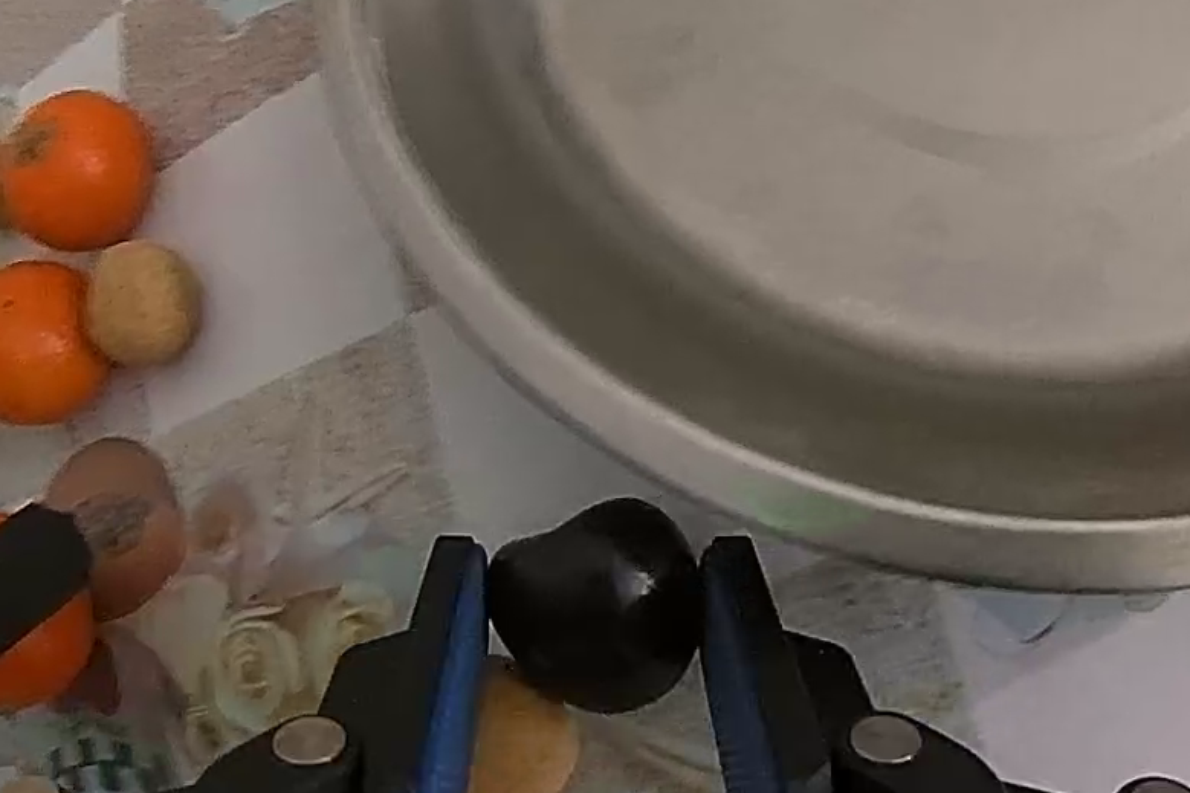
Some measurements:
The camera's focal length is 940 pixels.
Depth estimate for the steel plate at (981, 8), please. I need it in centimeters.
13.7 cm.
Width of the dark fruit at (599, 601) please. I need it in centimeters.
2.6 cm.
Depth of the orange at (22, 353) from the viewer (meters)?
0.167 m.
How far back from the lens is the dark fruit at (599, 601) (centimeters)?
10.9 cm.
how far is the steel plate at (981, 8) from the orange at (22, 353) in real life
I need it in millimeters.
191 mm.
